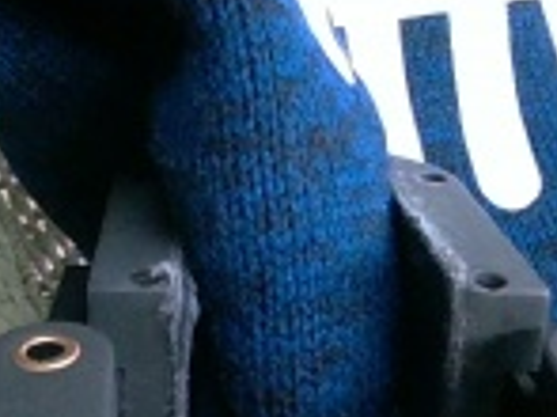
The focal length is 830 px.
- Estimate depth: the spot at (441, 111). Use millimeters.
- 129 millimeters from the camera.
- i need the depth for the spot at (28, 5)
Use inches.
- 4 inches, roughly.
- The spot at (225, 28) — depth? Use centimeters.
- The spot at (225, 28) sits about 8 centimeters away.
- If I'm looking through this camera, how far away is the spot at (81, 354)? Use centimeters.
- Depth: 7 centimeters.
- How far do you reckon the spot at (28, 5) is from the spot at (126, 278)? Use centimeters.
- Just about 4 centimeters.
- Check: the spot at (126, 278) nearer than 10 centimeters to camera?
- Yes
